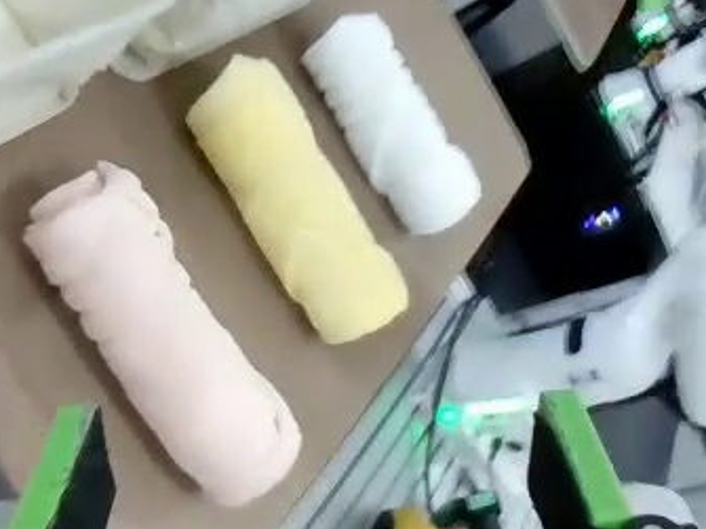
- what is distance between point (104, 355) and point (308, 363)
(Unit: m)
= 0.196
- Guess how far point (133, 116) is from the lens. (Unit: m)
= 0.520
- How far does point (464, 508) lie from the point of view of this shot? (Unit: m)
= 0.886
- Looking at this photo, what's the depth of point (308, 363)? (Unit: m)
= 0.588
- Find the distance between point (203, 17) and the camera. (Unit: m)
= 0.470
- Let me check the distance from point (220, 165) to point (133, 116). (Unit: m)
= 0.071
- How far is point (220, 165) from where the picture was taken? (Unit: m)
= 0.541
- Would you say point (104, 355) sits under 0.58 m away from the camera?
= Yes.
